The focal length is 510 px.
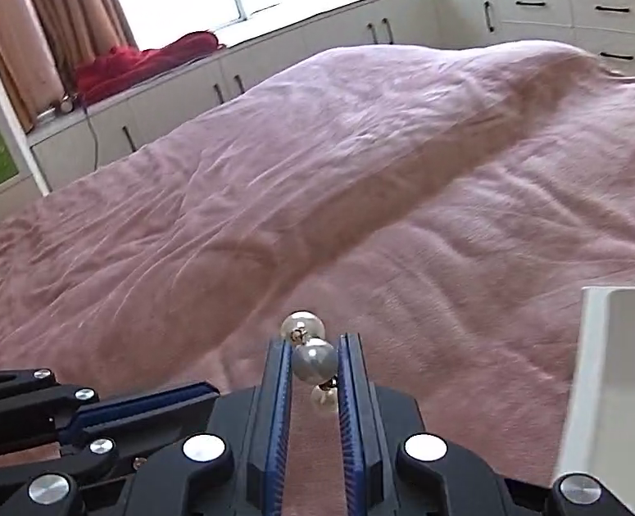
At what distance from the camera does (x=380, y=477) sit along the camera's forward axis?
7.6 cm

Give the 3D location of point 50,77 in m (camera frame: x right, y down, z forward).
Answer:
(-0.936, -0.615, 1.499)

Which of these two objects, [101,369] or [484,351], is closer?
[484,351]

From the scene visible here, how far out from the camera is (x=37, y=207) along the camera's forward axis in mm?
1019

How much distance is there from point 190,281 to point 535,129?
0.48m

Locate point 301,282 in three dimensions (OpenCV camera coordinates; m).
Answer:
(-0.016, 0.024, 0.506)

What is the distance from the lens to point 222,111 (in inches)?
45.26

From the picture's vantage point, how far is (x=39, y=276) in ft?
2.44

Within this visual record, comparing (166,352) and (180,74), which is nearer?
(166,352)

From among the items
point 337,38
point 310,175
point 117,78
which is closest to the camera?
point 310,175

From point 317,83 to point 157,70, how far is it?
0.78m

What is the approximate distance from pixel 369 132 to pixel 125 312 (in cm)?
39.1

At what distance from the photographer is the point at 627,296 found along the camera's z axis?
27.3 centimetres

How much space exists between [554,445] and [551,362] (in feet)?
0.24

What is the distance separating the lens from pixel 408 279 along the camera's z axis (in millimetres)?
452

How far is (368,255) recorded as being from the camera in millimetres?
498

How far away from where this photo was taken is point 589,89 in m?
0.67

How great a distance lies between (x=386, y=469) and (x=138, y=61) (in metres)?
1.78

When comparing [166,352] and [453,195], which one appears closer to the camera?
[166,352]

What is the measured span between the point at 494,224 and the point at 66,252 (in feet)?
2.20

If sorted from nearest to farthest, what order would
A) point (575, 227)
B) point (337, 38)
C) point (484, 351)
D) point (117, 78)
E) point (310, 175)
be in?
point (484, 351) → point (575, 227) → point (310, 175) → point (117, 78) → point (337, 38)

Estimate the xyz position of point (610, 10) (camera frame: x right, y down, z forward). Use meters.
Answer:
(0.993, -0.814, 1.333)

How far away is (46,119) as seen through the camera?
153.7cm
